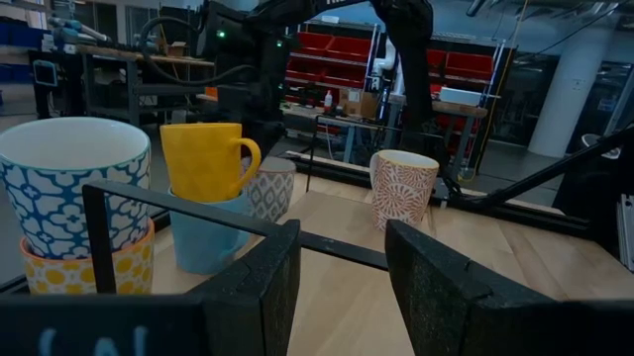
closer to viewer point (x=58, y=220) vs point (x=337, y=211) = point (x=58, y=220)
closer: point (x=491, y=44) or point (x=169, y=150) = point (x=169, y=150)
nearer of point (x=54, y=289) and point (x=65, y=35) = point (x=54, y=289)
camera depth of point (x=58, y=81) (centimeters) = 326.2
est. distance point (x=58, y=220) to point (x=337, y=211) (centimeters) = 43.6
